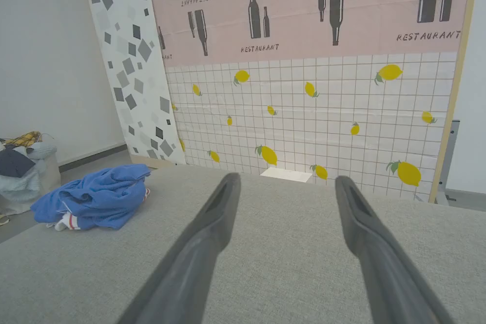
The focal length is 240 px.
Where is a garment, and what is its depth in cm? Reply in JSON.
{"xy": [94, 196], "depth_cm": 37.8}
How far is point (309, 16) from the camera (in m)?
0.830
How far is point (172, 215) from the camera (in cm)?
41.4
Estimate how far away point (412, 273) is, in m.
0.063
